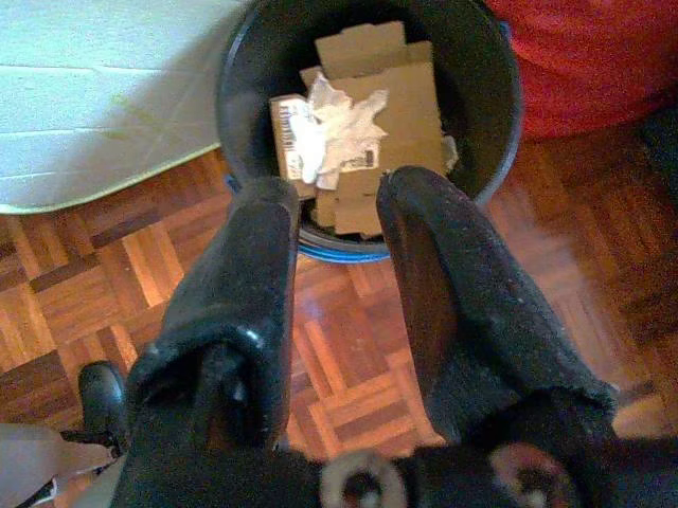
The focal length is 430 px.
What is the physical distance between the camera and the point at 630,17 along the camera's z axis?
0.421 m

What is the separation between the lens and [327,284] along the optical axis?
71.0 cm

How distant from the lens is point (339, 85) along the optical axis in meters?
0.538

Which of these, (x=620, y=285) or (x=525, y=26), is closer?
(x=525, y=26)

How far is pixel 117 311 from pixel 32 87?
395mm

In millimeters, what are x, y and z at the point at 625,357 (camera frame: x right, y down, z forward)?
(474, 180, 708)

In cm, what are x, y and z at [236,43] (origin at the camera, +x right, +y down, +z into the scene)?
(-10.4, -20.8, 43.4)

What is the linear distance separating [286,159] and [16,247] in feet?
1.696

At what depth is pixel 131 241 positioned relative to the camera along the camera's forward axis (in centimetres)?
70.5

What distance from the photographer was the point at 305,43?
0.519 meters

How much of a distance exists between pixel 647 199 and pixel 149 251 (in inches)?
32.77

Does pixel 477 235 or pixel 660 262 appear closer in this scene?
pixel 477 235

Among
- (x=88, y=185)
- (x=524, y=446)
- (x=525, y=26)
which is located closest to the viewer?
(x=524, y=446)

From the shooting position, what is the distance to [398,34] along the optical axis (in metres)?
0.501

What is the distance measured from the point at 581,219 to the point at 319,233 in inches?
18.97

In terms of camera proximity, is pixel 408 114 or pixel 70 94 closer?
pixel 70 94

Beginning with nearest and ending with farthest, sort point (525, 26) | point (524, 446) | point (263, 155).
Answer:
1. point (524, 446)
2. point (525, 26)
3. point (263, 155)

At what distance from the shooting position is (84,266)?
2.314 feet

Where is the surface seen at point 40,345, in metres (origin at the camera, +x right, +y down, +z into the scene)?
(-0.489, 0.159, 0.701)

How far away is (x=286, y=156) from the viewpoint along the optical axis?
0.530m

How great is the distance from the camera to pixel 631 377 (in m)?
0.706

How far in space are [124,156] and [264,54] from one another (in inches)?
10.52

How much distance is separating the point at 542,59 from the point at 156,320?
25.84 inches
